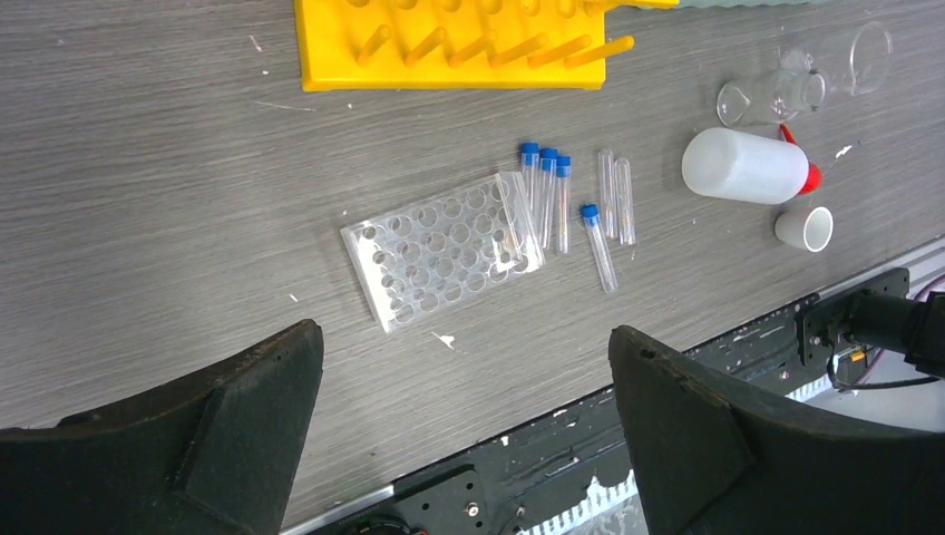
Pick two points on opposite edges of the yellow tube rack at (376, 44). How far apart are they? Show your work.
Real size ≈ 21.6 cm
Edges: (299, 45), (632, 45)
Size in pixels = 632 - 299 = 333 px
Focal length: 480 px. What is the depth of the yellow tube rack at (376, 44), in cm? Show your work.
Distance from the camera = focal length * real size / size in pixels = 480 * 21.6 / 333 = 31.1 cm
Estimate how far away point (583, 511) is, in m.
0.47
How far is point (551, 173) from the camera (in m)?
0.39
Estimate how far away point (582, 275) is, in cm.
42.7
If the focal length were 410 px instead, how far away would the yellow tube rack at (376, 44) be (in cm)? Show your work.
Distance from the camera = focal length * real size / size in pixels = 410 * 21.6 / 333 = 26.6 cm
